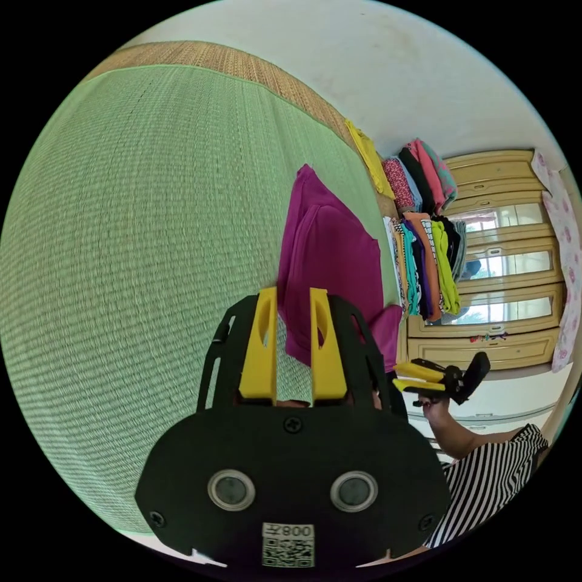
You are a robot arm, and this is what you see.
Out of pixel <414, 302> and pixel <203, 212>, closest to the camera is pixel <203, 212>.
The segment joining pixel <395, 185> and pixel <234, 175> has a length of 91.6 cm.
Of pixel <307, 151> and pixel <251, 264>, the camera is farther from pixel <307, 151>.
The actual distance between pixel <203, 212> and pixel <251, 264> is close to 6.3 cm.
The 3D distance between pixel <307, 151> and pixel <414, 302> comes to 55.1 cm.
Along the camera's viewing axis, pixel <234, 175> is 14.1 cm out.
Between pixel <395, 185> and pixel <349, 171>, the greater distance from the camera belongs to pixel <395, 185>.
